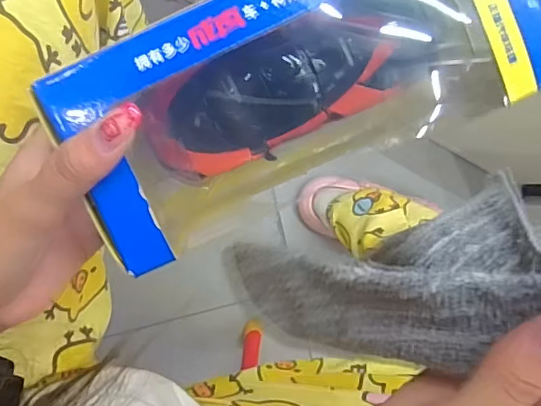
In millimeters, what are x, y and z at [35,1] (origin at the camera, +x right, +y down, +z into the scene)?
(-140, -120, 289)

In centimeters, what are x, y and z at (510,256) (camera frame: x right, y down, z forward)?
(9.5, 2.1, 21.7)

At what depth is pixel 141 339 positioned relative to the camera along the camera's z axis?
810 millimetres

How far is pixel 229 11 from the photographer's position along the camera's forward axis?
198mm

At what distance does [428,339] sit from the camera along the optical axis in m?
0.233

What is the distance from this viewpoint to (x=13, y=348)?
1.144 ft

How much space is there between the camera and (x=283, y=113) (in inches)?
9.95

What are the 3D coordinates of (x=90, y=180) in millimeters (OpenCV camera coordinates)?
(-68, -8, 190)

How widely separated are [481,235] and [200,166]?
131 millimetres

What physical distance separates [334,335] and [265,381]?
248 millimetres

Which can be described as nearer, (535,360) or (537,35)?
(535,360)

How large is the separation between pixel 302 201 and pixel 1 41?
0.615 metres

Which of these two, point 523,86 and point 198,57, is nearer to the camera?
point 198,57

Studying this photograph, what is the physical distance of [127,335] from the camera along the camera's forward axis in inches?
31.51

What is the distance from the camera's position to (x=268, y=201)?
0.868 m

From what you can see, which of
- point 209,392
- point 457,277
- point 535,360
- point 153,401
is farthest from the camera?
point 209,392

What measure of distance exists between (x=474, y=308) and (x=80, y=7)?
0.281 metres

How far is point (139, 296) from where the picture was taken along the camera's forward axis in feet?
2.655

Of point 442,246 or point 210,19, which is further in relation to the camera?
point 442,246

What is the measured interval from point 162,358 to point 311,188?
362 millimetres

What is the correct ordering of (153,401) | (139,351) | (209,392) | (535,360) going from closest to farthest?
(535,360) → (153,401) → (209,392) → (139,351)

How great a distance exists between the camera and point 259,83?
25.0cm

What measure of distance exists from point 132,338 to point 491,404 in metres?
0.694
